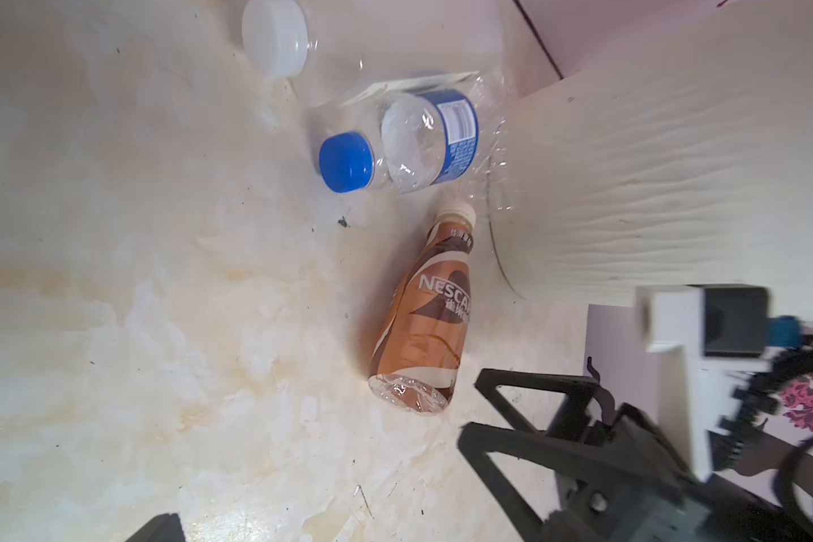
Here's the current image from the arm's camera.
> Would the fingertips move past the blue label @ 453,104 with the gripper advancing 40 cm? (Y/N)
Y
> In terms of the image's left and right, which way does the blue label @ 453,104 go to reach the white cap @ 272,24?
left
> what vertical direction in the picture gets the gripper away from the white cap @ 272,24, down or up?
down
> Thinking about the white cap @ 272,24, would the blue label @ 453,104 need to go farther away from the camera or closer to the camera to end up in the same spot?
closer
